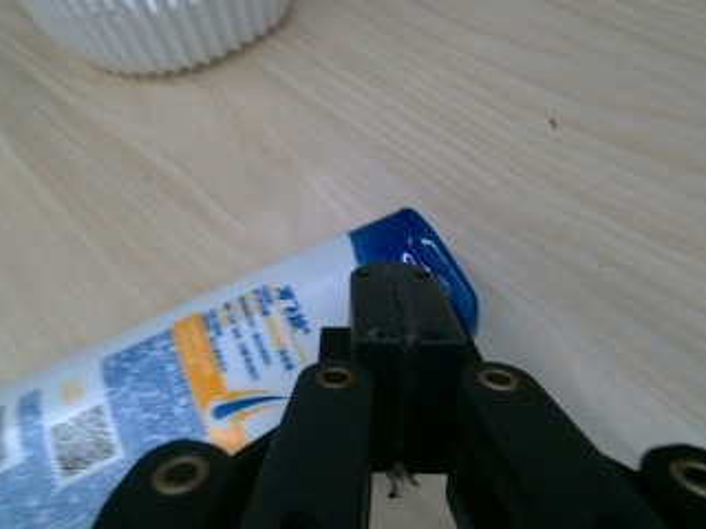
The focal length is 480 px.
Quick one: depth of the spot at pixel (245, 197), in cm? 18.0 cm.
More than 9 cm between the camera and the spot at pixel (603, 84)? Yes.
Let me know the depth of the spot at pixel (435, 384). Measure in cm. 7.7 cm.
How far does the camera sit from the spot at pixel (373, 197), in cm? 17.6 cm.
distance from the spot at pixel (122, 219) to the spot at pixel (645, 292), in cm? 18.3 cm.
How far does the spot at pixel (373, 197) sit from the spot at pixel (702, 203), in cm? 11.2 cm.
